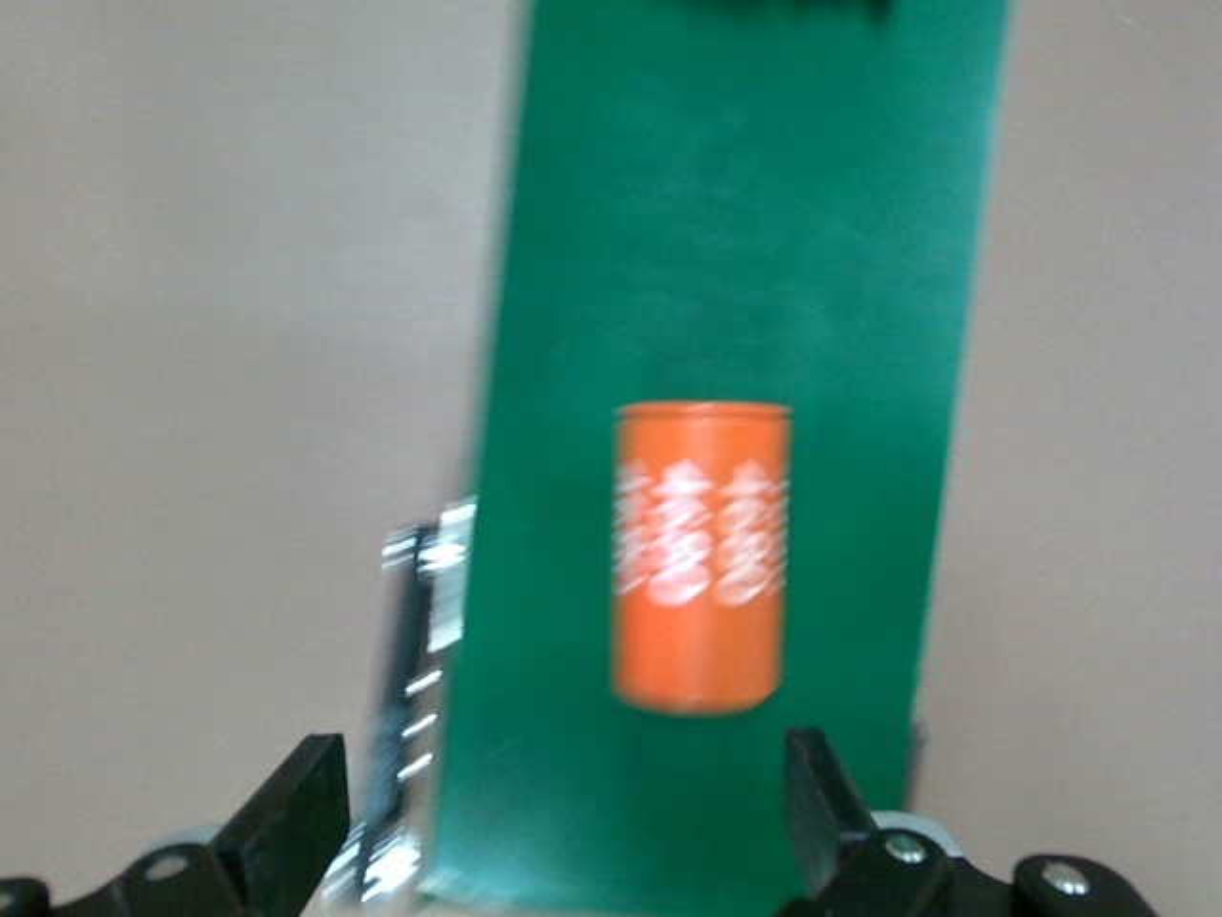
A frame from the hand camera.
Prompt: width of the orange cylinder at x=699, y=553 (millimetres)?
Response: 52 millimetres.

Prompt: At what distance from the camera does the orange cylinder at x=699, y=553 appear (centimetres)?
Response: 21.6 centimetres.

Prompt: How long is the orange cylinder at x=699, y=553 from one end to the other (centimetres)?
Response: 9.3 centimetres.

